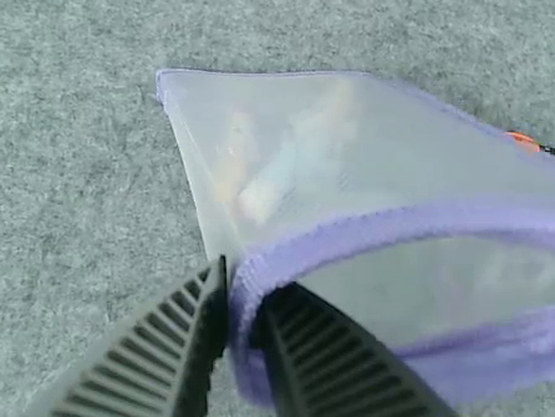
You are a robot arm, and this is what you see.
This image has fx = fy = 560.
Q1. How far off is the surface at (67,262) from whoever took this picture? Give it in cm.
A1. Maybe 28.1 cm.

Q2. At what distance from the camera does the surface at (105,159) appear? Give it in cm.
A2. The surface at (105,159) sits about 29.2 cm away.

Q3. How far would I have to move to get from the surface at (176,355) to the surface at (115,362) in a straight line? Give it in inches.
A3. Looks like 0.4 in.

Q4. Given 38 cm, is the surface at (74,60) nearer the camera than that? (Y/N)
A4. Y.

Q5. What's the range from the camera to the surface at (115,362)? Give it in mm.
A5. 96 mm or so.

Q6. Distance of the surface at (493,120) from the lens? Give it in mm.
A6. About 329 mm.

